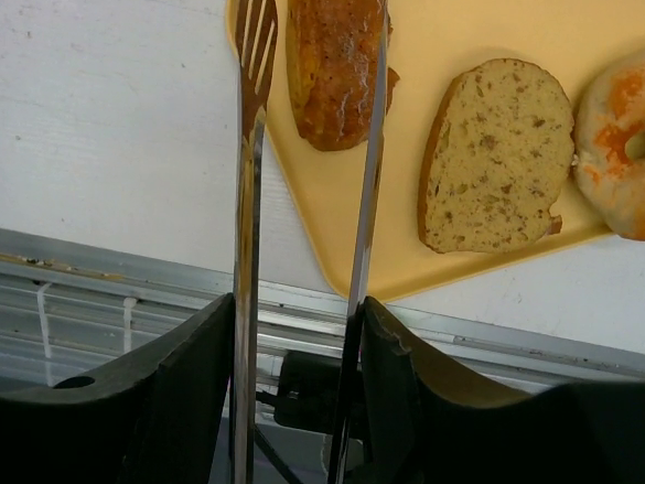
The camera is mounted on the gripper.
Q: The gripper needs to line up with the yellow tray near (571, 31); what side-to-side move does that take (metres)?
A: right by 0.150
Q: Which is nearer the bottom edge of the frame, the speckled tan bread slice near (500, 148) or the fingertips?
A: the fingertips
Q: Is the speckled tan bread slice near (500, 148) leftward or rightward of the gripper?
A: right
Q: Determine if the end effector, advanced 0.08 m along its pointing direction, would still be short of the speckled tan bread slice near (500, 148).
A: yes
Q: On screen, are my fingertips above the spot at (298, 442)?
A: yes
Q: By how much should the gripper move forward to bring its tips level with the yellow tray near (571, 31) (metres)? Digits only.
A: 0.171
